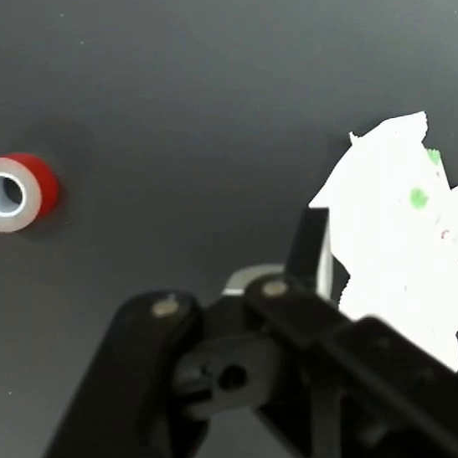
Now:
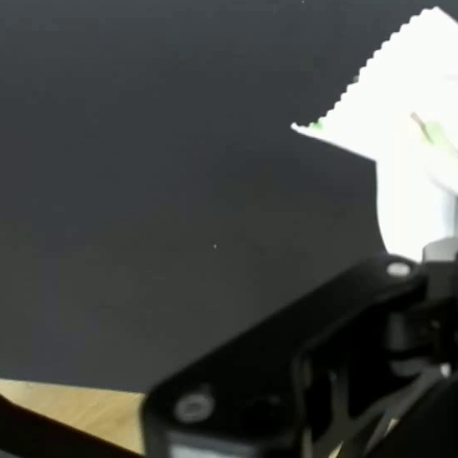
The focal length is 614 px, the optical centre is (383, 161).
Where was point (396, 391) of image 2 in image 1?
on the gripper
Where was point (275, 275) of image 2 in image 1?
out of view
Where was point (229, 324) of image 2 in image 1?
out of view
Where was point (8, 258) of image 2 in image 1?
out of view
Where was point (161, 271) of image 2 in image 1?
out of view
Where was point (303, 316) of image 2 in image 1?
on the gripper
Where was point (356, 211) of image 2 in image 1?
out of view
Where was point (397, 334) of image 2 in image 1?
on the gripper
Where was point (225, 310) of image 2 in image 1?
out of view
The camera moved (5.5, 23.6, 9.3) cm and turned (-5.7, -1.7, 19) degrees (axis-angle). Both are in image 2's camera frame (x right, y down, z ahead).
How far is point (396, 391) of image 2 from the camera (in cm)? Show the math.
Same point in image 1: it moves with the camera, so can't triangulate
Depth by eye ≈ 12.1 cm
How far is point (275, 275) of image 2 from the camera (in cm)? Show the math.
Same point in image 1: out of view, so can't triangulate
Depth by eye ≈ 45.5 cm
